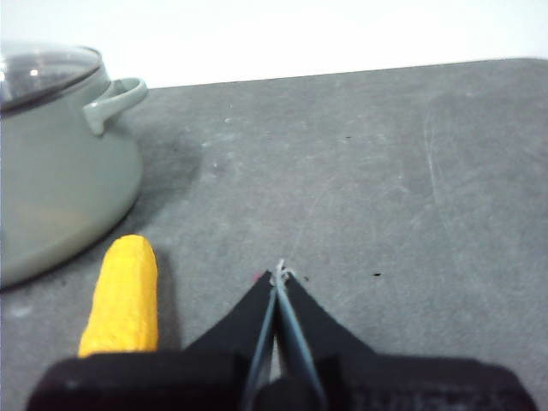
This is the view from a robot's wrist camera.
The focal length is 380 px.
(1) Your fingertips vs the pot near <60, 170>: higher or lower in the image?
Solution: lower
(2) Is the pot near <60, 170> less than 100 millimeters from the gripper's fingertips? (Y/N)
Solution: N
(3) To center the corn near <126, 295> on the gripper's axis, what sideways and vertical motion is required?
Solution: left: 97 millimeters, down: 70 millimeters
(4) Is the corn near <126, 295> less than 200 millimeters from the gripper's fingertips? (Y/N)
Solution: Y
